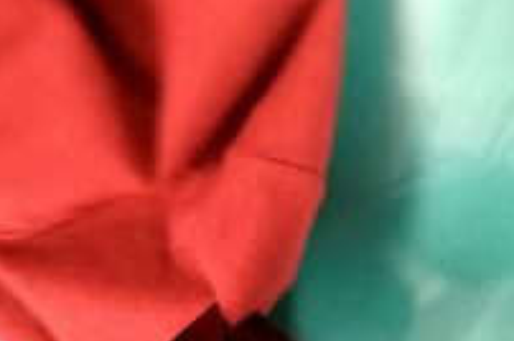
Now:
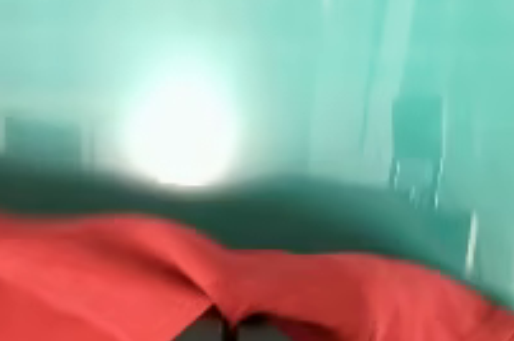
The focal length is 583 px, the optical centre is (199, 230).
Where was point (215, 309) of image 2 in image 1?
on the gripper
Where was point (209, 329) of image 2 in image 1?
on the gripper
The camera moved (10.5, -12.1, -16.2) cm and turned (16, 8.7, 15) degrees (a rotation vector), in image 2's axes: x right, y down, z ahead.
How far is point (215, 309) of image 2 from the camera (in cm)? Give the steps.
Same point in image 1: it moves with the camera, so can't triangulate
Depth ≈ 15.7 cm
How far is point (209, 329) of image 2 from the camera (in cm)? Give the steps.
Same point in image 1: it moves with the camera, so can't triangulate
Depth ≈ 14.2 cm
